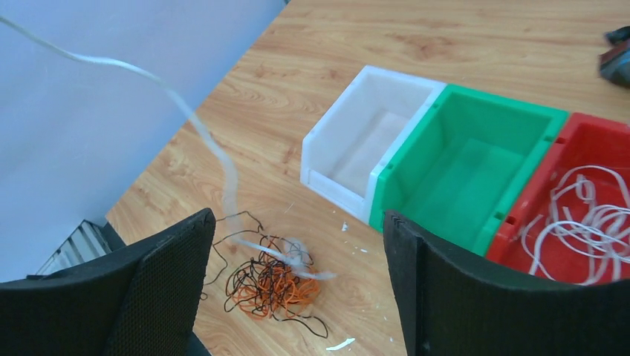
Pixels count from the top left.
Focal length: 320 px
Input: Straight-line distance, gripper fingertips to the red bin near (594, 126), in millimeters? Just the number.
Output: 289
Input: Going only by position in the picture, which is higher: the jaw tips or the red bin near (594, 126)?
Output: the red bin near (594, 126)
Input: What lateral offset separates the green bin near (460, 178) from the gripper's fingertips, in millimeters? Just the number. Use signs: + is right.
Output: 184
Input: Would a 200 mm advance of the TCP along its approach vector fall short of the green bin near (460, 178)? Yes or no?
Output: no
